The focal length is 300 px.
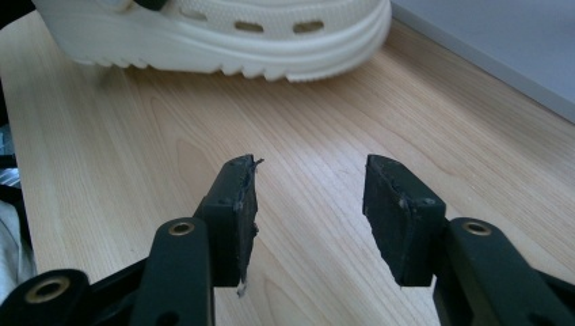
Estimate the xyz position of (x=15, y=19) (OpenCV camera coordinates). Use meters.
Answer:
(-0.348, -0.185, 0.378)

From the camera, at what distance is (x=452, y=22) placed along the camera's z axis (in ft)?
0.735

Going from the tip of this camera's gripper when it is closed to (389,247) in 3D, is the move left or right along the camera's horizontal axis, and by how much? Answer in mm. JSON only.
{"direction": "right", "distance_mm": 21}

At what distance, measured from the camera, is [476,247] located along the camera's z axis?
0.063 metres

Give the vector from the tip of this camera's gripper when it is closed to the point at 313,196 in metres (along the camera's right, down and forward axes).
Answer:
(0.009, 0.013, 0.077)

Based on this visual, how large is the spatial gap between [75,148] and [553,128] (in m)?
0.353

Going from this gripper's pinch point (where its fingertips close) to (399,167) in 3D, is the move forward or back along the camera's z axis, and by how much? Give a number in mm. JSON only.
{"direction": "back", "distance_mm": 19}

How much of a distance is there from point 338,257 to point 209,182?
0.332ft

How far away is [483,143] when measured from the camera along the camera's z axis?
186 mm

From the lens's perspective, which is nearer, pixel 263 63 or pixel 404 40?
pixel 263 63

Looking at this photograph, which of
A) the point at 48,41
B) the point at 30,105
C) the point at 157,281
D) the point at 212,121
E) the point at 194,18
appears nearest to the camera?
the point at 157,281

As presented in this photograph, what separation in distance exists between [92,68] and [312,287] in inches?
11.76

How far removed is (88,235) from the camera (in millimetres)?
206

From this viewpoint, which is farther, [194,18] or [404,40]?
[404,40]

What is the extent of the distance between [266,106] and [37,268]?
7.78 inches

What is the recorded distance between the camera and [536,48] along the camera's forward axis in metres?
0.200

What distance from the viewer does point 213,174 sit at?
211 mm

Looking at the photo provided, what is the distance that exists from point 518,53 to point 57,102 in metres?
0.388

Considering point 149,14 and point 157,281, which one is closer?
point 157,281

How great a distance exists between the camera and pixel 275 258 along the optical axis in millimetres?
176

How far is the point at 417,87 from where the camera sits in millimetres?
215

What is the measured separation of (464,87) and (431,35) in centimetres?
5.4

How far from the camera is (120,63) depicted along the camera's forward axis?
0.757 feet

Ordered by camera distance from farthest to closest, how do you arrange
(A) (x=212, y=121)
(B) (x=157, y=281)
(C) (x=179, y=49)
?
(A) (x=212, y=121)
(C) (x=179, y=49)
(B) (x=157, y=281)

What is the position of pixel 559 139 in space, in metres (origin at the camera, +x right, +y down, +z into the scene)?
(0.167, -0.015, 0.178)

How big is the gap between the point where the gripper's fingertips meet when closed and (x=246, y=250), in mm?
39

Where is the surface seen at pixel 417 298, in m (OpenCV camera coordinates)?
(0.068, 0.070, 0.153)
